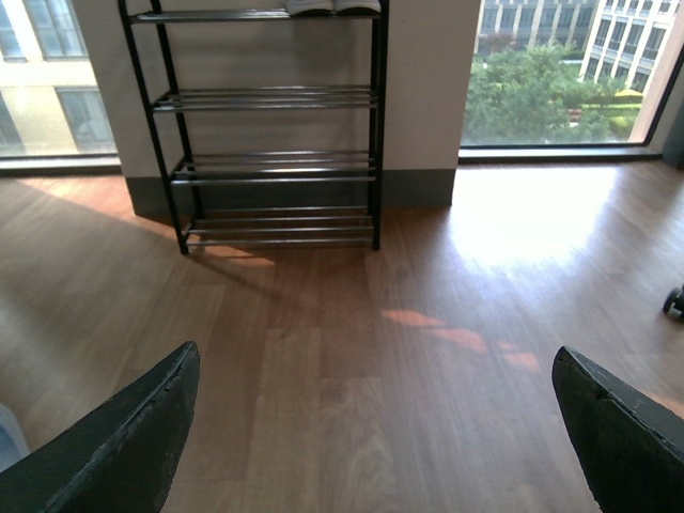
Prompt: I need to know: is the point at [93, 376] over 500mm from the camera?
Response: yes

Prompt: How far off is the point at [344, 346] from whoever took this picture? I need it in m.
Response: 0.803m or so.

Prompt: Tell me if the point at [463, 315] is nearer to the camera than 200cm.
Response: yes

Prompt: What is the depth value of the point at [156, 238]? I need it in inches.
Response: Depth: 45.2in.

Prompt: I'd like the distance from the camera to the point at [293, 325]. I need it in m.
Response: That's 0.852m.

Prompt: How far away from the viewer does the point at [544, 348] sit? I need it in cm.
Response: The point at [544, 348] sits about 79.2cm away.

